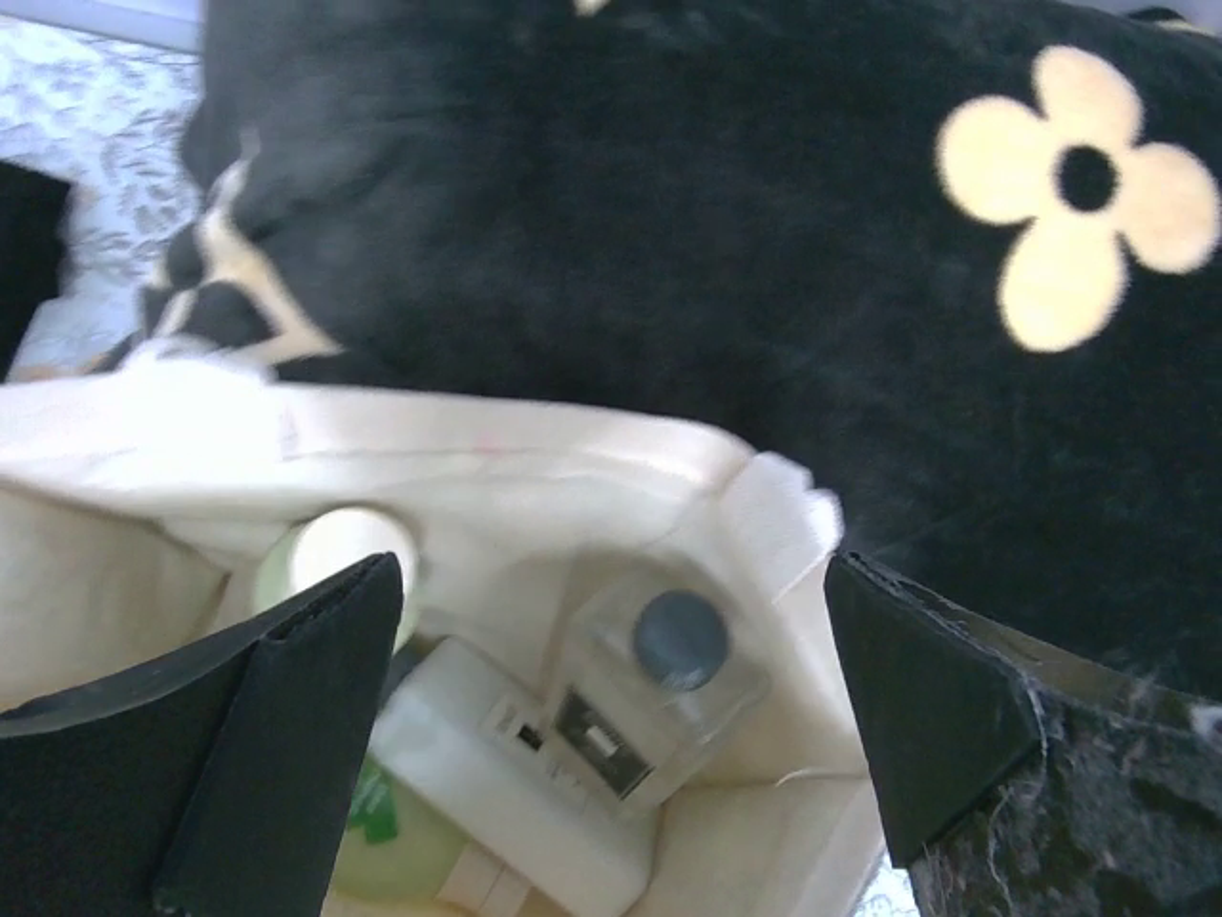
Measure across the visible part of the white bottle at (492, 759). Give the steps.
True size: about 16.2 cm
Opposite edges: (400, 688), (648, 879)
Apparent size = sqrt((648 - 400)^2 + (879 - 688)^2) = 313 px
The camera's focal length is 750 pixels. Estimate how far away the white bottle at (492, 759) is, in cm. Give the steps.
Distance = focal length * true size / apparent size = 750 * 16.2 / 313 = 38.8 cm
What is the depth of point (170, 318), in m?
0.30
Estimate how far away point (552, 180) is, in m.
0.25
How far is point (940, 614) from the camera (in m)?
0.11
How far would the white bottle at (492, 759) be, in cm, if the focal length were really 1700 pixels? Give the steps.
Distance = focal length * true size / apparent size = 1700 * 16.2 / 313 = 88.0 cm
